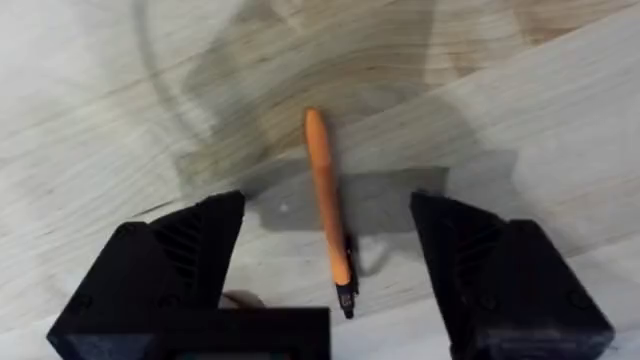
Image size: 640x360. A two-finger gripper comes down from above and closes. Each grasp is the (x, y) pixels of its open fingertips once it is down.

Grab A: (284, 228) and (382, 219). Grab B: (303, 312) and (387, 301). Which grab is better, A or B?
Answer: A

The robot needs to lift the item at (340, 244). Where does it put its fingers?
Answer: [[312, 236], [358, 228]]

